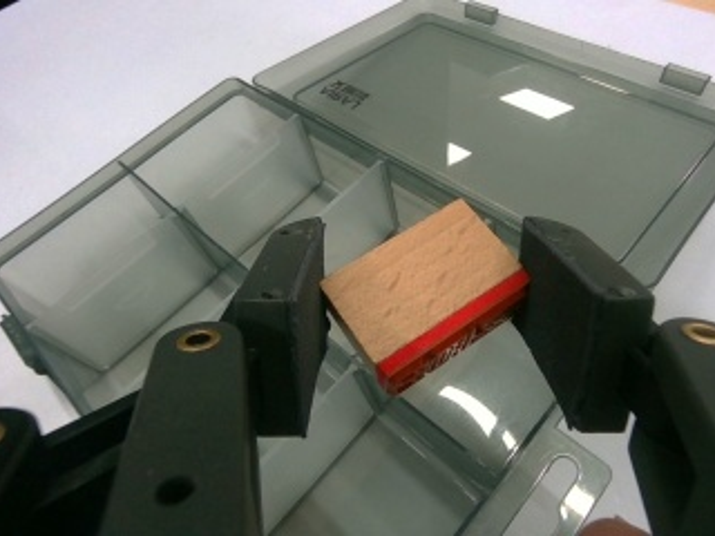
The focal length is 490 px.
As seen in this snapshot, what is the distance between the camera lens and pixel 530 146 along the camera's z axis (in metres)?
0.224

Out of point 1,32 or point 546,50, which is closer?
point 546,50

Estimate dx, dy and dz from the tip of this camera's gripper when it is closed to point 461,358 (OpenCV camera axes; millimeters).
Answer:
(22, 26, 63)

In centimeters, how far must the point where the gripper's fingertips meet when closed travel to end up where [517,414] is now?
7.5

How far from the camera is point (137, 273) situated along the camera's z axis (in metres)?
0.188

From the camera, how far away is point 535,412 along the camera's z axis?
0.523ft

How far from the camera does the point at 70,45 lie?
1.184 feet

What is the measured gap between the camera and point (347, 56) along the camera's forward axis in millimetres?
273

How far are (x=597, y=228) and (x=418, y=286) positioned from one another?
0.132m

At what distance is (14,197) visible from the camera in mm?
277

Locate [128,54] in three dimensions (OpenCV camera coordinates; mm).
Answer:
(-155, -146, 339)

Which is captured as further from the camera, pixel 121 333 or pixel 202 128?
pixel 202 128

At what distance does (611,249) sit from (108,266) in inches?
7.46

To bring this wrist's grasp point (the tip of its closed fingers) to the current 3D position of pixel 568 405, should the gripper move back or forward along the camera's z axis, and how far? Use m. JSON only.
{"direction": "back", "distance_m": 0.034}

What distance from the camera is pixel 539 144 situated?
22.4cm

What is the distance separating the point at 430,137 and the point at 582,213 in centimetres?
8.2

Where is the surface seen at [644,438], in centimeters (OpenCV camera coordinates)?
(4.2, 2.5, 6.8)

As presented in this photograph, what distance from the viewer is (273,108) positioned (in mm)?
214

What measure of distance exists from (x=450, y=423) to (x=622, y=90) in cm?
18.6

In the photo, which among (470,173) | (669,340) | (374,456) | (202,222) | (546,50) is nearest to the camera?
(669,340)

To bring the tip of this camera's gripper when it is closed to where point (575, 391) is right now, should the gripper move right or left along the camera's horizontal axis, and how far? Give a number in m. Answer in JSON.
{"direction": "right", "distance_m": 0.019}

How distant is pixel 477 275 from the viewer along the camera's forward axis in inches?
3.64

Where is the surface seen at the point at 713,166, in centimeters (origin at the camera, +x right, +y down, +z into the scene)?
(15.2, -4.3, 19.6)

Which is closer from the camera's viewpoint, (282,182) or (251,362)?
(251,362)

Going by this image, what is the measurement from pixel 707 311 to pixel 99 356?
22.8 cm

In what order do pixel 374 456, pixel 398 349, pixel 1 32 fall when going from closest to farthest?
pixel 398 349
pixel 374 456
pixel 1 32
